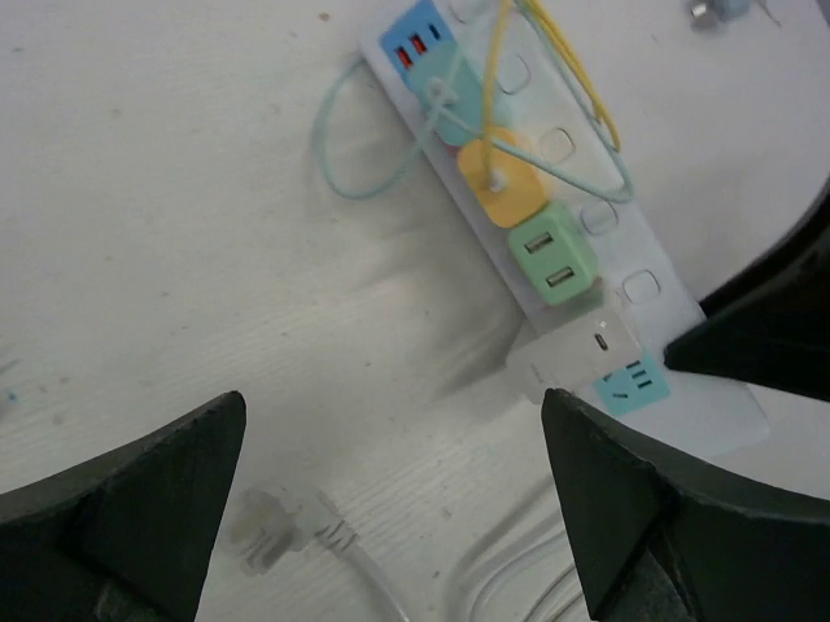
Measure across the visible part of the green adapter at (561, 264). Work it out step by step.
Physical size ≈ 4.0 cm
Opposite edges: (532, 217), (579, 293)
Size in the image = √((579 - 532)² + (293 - 217)²) = 89 px
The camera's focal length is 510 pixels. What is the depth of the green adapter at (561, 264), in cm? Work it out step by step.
Depth = focal length × physical size / size in the image = 510 × 4.0 / 89 = 22.9 cm
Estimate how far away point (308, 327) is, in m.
0.252
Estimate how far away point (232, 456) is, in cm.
13.8
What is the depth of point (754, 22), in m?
0.465
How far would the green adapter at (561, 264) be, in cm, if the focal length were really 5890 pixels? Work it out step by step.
Depth = focal length × physical size / size in the image = 5890 × 4.0 / 89 = 264.7 cm
